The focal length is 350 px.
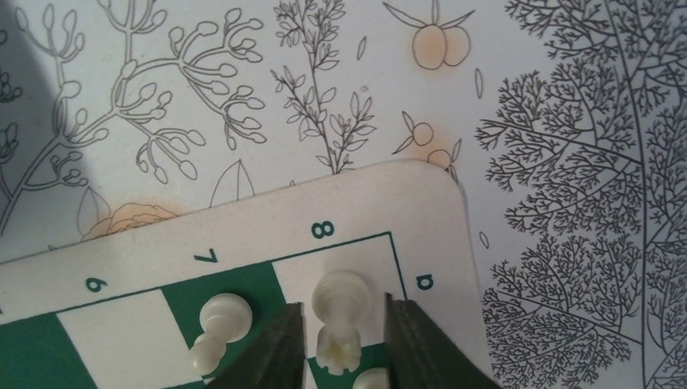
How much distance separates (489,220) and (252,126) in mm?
74

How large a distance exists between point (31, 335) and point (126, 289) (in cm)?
3.9

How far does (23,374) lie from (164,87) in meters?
0.111

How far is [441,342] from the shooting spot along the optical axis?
69mm

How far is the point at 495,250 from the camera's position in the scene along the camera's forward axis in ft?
0.344

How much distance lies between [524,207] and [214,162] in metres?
0.091

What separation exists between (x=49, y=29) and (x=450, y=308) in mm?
137

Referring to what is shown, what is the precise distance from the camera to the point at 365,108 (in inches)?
3.72

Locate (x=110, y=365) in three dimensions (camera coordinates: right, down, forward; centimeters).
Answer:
(-8.0, 5.7, 11.7)

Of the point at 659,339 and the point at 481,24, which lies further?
the point at 659,339

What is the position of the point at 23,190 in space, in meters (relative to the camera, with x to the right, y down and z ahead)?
(-0.095, -0.002, 0.102)

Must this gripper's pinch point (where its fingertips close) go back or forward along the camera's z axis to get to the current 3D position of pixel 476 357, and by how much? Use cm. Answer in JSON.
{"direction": "forward", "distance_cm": 1.9}

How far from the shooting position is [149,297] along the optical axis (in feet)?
0.360

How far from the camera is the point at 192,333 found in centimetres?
11.3

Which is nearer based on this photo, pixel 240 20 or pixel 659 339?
pixel 240 20

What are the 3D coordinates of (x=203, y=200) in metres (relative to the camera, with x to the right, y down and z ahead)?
(-0.042, 0.001, 0.102)

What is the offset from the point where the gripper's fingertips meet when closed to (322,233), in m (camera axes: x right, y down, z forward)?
(-0.008, -0.023, 0.008)

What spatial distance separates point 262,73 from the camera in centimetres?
9.3

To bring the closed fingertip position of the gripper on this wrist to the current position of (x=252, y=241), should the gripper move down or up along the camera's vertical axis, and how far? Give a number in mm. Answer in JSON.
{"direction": "up", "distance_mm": 21}

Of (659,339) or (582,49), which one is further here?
(659,339)

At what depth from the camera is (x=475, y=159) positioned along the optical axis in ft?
0.320

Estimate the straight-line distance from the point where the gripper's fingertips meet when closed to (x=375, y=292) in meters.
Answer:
0.016

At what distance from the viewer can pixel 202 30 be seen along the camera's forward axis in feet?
0.295

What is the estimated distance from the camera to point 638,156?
9.6 centimetres

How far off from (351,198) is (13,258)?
10.8cm
